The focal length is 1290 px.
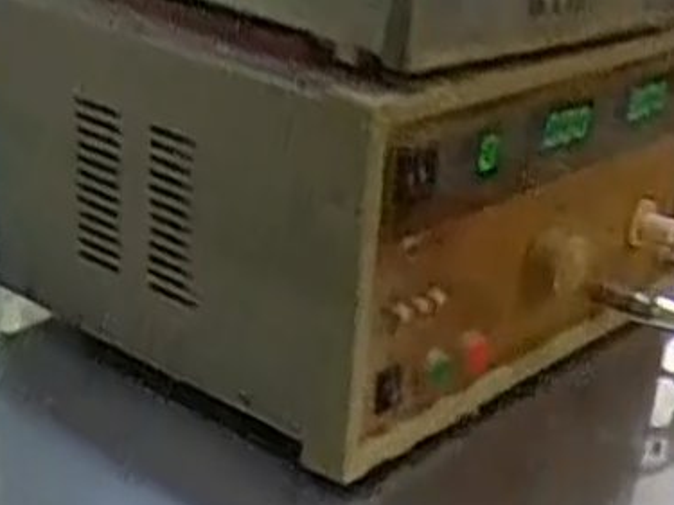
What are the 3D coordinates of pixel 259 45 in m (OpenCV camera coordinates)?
(-0.032, -0.086, 0.545)

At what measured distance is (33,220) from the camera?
0.664 meters

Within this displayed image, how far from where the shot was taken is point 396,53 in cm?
50.6

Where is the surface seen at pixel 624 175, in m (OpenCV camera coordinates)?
(0.158, -0.043, 0.702)

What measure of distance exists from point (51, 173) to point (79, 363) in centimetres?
9.5

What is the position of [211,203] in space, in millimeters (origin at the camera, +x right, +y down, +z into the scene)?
(-57, -22, 594)

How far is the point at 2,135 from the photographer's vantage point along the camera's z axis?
64.7cm

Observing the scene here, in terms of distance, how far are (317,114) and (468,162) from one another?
91 mm

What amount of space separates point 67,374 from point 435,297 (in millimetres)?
196

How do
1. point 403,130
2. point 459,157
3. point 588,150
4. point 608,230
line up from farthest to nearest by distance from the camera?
point 608,230 → point 588,150 → point 459,157 → point 403,130

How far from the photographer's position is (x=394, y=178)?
0.528m

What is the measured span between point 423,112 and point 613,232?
26.6 centimetres

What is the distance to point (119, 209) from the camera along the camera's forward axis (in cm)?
62.5

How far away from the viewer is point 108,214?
0.632 meters

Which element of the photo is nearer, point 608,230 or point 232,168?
point 232,168

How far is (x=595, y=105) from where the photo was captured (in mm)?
636

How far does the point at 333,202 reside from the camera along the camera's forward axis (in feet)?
1.799

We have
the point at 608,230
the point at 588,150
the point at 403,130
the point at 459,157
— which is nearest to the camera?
the point at 403,130

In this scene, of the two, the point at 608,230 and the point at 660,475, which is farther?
the point at 608,230

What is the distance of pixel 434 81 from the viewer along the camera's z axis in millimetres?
517

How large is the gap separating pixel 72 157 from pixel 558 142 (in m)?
0.231

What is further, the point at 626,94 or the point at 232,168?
the point at 626,94

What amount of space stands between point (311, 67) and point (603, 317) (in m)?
0.242
